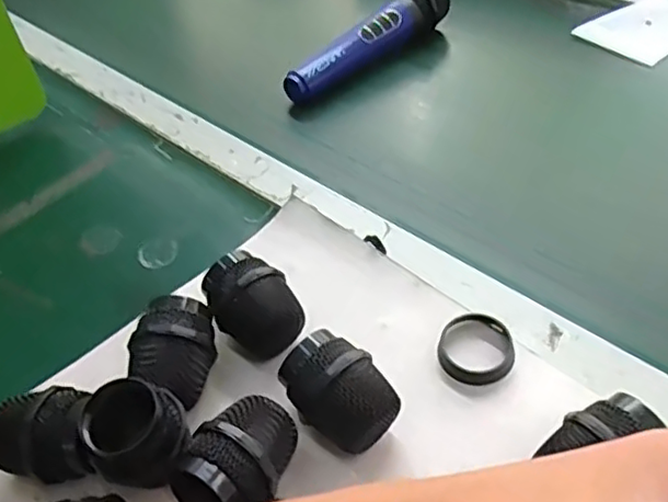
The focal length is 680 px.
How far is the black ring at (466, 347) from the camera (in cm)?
39.5
